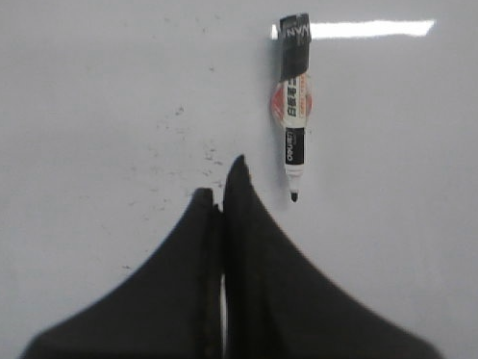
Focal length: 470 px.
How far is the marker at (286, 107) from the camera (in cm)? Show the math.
Real span ≈ 2.8 cm
Edge pixels: (271, 107), (311, 107)
Span in the image = 311 - 271 = 40 px
Depth = focal length * real span / span in the image = 470 * 2.8 / 40 = 32.9 cm
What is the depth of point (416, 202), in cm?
36.2
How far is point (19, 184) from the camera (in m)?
0.368
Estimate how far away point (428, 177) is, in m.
0.358
